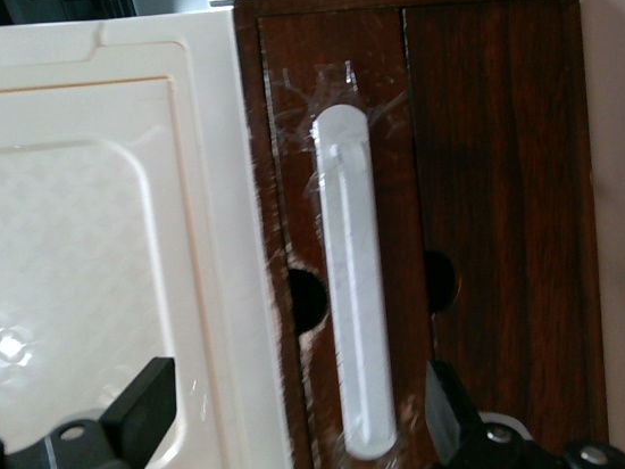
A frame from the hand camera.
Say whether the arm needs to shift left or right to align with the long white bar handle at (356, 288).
Right
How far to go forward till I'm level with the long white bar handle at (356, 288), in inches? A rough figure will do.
3 inches
